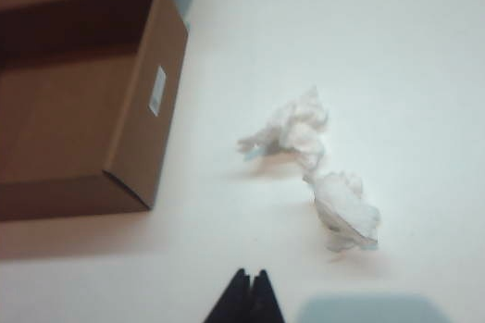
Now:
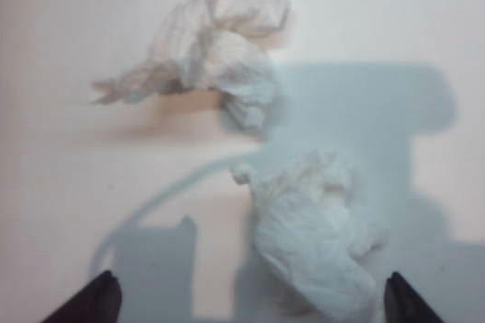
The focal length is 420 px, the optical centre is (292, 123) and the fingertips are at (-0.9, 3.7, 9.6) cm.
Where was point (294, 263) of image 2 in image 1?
[335, 201]
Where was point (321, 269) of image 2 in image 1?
[347, 204]
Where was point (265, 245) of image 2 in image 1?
[320, 195]
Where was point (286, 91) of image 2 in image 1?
[328, 152]
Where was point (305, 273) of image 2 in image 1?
[340, 205]
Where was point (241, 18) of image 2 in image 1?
[306, 115]
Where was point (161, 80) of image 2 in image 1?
[271, 138]
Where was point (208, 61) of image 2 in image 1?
[291, 134]
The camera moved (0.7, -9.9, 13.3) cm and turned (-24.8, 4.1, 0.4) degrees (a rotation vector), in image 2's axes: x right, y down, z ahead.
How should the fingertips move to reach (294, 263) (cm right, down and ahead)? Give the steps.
In image 1: (335, 201)
Lens distortion: small
With the camera's turn undone = (335, 201) rotated by (24.8, -4.1, -0.4) degrees = (305, 16)
Shift in y = 16 − 263 = -247 px
Pixels from centre = 16 − 123 = -107 px
Depth = (focal length × move down − pixels from centre × move ahead) ÷ shift = (420 × (-9.9) − (-107) × 13.3) ÷ (-247) = (-4158 − (-1423.1)) ÷ (-247) = -2734.9 ÷ (-247) = 11.1 cm
Right of the camera = (x − centre x) × depth ÷ focal length = (294 − 292) × 11.1 ÷ 420 = 0.1 cm
Down from the camera = (y − centre y) × depth ÷ focal length = (263 − 123) × 11.1 ÷ 420 = 3.7 cm
From the fingertips = (right, down, depth) − fingertips = (0.1, 3.7, 11.1) − (-0.9, 3.7, 9.6) = (1.0, 0.0, 1.5) cm
Is that point where the fingertips would close? maybe
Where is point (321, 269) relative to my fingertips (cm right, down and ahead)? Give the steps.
In image 1: (347, 204)
Lens distortion: small
With the camera's turn undone = (347, 204) rotated by (24.8, -4.1, -0.4) degrees = (317, 19)
Shift in y = 19 − 269 = -250 px
Pixels from centre = 19 − 123 = -104 px
Depth = (focal length × move down − pixels from centre × move ahead) ÷ shift = (420 × (-9.9) − (-104) × 13.3) ÷ (-250) = (-4158 − (-1383.2)) ÷ (-250) = -2774.8 ÷ (-250) = 11.1 cm
Right of the camera = (x − centre x) × depth ÷ focal length = (321 − 292) × 11.1 ÷ 420 = 0.8 cm
Down from the camera = (y − centre y) × depth ÷ focal length = (269 − 123) × 11.1 ÷ 420 = 3.9 cm
From the fingertips = (right, down, depth) − fingertips = (0.8, 3.9, 11.1) − (-0.9, 3.7, 9.6) = (1.7, 0.2, 1.5) cm
Is that point where the fingertips would close? maybe
